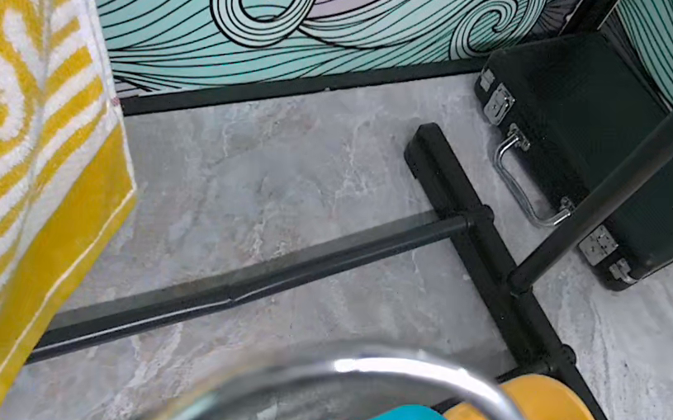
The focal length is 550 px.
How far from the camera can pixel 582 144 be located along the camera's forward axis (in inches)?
24.48

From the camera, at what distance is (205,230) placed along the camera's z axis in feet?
1.679

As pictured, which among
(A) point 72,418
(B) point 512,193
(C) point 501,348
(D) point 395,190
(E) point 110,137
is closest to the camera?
(E) point 110,137

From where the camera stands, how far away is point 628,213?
58.2 cm

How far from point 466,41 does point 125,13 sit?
427mm

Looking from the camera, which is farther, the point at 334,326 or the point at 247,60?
the point at 247,60

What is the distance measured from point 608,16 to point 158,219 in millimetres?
655

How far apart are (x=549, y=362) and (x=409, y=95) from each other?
0.341 metres

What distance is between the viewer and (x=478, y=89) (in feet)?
2.299

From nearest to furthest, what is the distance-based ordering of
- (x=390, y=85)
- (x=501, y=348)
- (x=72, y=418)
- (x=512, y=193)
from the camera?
(x=72, y=418)
(x=501, y=348)
(x=512, y=193)
(x=390, y=85)

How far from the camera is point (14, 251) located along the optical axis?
225 mm

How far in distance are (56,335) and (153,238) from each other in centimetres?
11.6

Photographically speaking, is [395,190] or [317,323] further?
[395,190]

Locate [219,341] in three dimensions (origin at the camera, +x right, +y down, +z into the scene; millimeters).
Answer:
(-96, 104, 458)

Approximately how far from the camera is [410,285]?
0.536 metres

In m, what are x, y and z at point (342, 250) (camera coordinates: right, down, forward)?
(0.006, 0.039, 0.537)

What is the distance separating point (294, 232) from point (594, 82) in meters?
0.427

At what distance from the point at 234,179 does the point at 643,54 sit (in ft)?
1.873

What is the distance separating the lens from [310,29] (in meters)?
0.641

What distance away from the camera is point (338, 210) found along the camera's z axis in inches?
22.11

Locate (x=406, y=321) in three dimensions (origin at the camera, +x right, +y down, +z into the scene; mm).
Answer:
(67, 101, 514)

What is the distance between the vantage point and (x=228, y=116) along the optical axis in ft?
1.940

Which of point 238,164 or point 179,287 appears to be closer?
point 179,287
